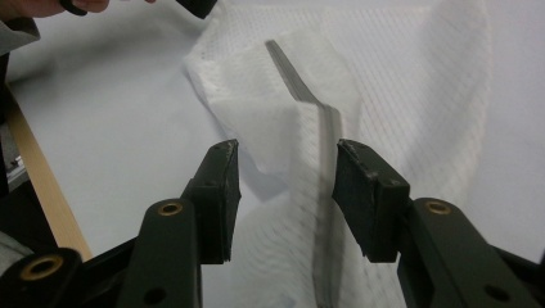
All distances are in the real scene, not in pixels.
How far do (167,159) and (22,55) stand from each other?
309 millimetres

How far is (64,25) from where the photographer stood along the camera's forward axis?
1.277 feet

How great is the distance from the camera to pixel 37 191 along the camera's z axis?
265 millimetres

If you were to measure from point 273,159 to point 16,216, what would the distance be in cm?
30.4

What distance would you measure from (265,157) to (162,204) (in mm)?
144

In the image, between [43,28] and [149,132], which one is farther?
[43,28]

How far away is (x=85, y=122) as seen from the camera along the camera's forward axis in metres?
0.29

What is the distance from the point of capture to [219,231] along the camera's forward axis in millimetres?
75

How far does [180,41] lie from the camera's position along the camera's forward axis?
1.041 feet

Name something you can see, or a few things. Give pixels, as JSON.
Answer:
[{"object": "zipper", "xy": [292, 73]}, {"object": "mesh", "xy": [399, 82]}]

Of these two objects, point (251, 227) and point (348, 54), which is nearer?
point (251, 227)

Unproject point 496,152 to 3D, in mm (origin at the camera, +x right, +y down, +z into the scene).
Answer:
(161, -1, 198)

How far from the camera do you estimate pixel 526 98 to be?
21.4 cm

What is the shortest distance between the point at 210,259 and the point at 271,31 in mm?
274

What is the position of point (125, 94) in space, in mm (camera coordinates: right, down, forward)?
(-156, -63, 296)

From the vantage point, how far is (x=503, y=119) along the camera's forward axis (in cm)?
20.9

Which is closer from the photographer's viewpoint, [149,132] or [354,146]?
[354,146]

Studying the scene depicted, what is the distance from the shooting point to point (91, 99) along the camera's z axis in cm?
30.3
